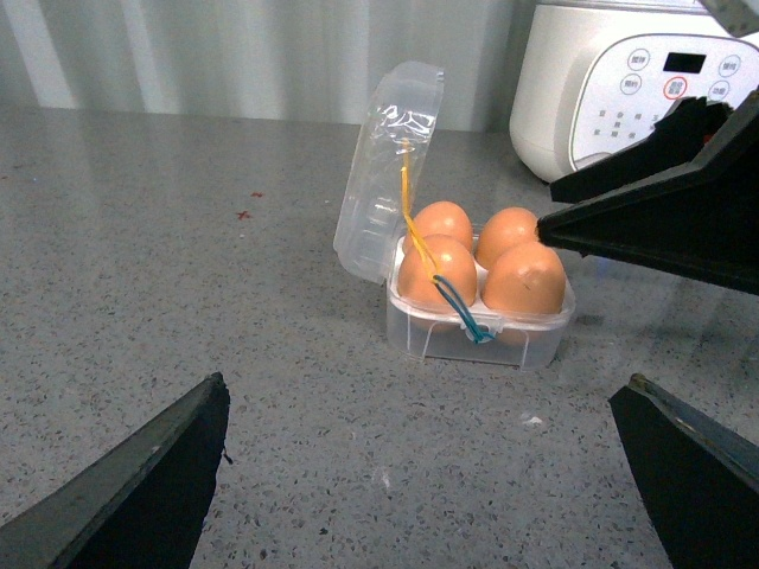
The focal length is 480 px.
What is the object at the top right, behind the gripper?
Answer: white appliance with buttons
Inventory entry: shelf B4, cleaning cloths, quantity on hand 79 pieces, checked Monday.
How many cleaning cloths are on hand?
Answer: 79 pieces
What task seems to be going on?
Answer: handling a container of eggs
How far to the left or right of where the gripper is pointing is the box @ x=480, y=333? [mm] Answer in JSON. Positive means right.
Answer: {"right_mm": 42}
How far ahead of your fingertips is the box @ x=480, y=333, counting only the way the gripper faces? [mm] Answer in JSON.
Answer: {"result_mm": 116}
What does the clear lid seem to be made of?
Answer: plastic
